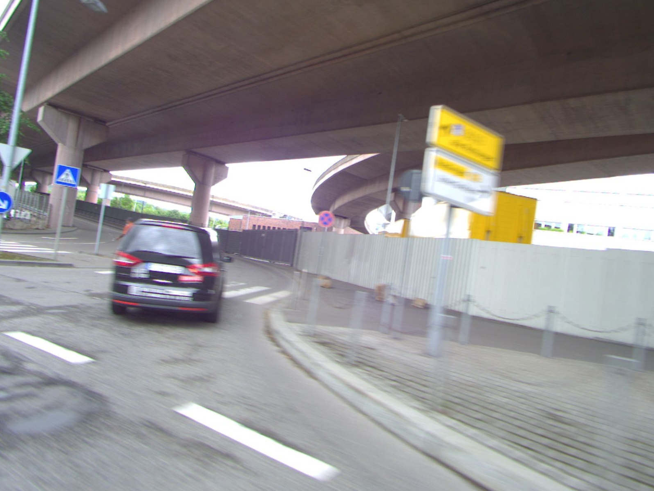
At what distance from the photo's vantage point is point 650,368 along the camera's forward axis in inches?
303

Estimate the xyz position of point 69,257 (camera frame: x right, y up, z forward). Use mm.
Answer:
(-9593, -422, 15053)

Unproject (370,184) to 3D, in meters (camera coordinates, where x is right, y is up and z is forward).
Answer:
(5.57, 7.55, 52.25)

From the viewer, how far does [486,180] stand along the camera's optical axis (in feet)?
21.8

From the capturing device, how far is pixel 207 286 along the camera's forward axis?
256 inches

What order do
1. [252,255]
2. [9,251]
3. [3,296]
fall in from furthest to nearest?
[252,255]
[9,251]
[3,296]

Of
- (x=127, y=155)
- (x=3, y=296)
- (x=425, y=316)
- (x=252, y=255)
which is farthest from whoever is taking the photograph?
(x=127, y=155)

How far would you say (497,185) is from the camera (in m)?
6.71

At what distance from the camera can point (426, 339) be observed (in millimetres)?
7484

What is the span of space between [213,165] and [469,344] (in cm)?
4414

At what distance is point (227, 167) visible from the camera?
160 ft

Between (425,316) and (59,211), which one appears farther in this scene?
(59,211)

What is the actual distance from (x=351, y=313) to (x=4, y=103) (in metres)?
26.8

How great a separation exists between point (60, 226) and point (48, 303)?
35191mm

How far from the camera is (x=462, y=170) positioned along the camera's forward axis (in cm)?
626

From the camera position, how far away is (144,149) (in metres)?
54.2

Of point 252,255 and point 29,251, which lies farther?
point 252,255

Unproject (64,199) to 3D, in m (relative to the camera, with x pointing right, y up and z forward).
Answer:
(-23.71, 3.98, 36.65)

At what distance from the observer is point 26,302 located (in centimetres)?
696

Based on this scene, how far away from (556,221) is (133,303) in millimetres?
58002

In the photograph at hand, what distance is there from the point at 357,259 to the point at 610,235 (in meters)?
52.3

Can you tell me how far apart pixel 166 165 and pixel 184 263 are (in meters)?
56.2

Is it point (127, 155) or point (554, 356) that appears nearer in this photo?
point (554, 356)
